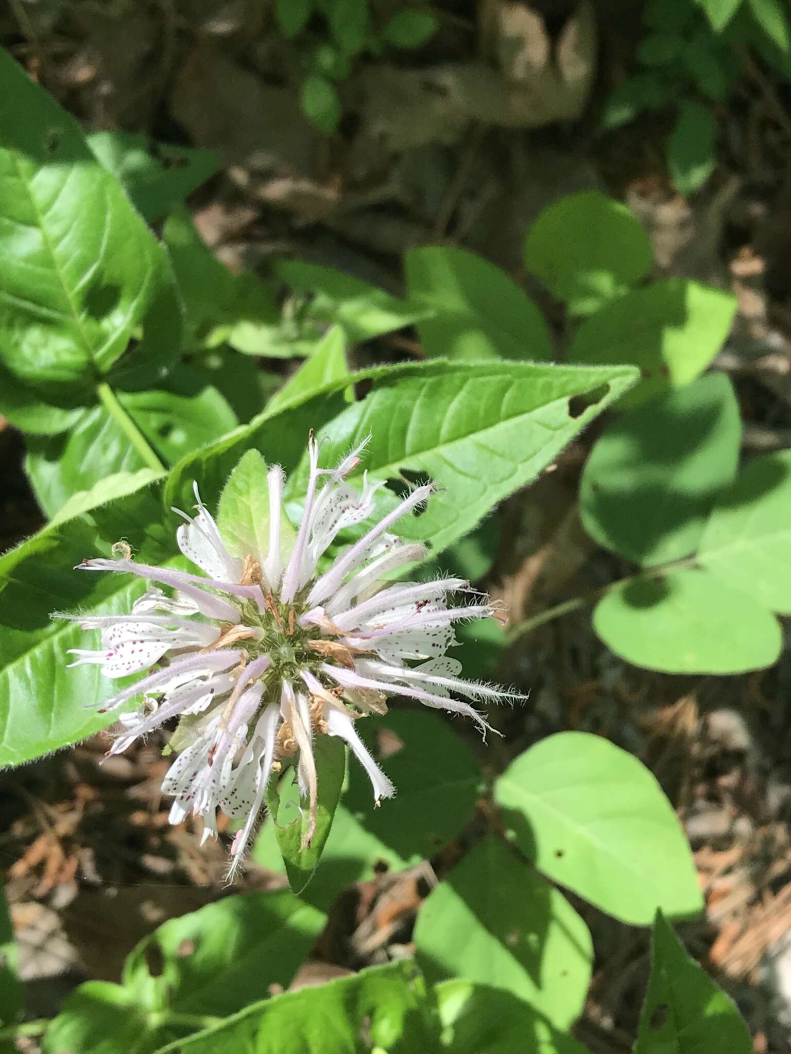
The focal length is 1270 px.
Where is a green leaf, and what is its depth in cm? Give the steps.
Location: (464, 435)
Endpoints: (287, 486), (629, 382)
Apparent size = sqrt((629 - 287)^2 + (486 - 382)^2) = 357 px
Real size: about 4.8 cm
Distance from the camera = focal length * real size / apparent size = 1270 * 4.8 / 357 = 17.1 cm
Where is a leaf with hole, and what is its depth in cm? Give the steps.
Location: (600, 826)
Endpoints: (520, 755), (697, 913)
Apparent size = sqrt((697 - 520)^2 + (913 - 755)^2) = 237 px
Real size: about 4.0 cm
Distance from the camera = focal length * real size / apparent size = 1270 * 4.0 / 237 = 21.4 cm
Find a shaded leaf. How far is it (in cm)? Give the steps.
Location: (688, 625)
Endpoints: (595, 612), (780, 638)
Apparent size = sqrt((780 - 595)^2 + (638 - 612)^2) = 187 px
Real size: about 3.3 cm
Distance from the camera = focal length * real size / apparent size = 1270 * 3.3 / 187 = 22.4 cm
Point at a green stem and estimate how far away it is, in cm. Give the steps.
Location: (587, 599)
Endpoints: (505, 637), (693, 557)
Apparent size = sqrt((693 - 505)^2 + (637 - 557)^2) = 204 px
Real size: about 3.8 cm
Distance from the camera = focal length * real size / apparent size = 1270 * 3.8 / 204 = 23.7 cm
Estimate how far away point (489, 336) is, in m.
0.237
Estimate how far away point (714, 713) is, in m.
0.281
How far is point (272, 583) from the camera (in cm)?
16.7
